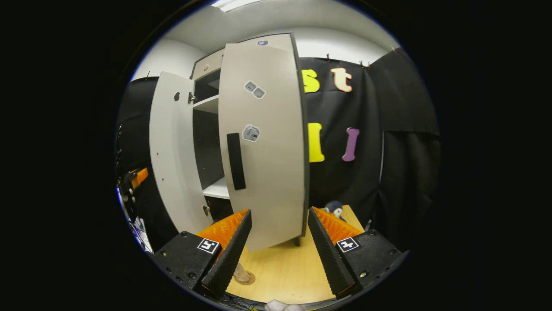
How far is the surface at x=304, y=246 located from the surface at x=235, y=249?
It's about 24.1 inches.
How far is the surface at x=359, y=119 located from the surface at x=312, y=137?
It's about 17.1 inches.
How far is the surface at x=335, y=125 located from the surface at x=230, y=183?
It's about 33.2 inches.
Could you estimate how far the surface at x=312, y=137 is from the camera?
Close to 34.0 inches.
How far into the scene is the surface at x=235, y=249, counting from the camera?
Maybe 3.1 inches.
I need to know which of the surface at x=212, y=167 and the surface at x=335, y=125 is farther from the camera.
The surface at x=335, y=125 is the more distant one.
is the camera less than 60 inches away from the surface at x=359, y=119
yep
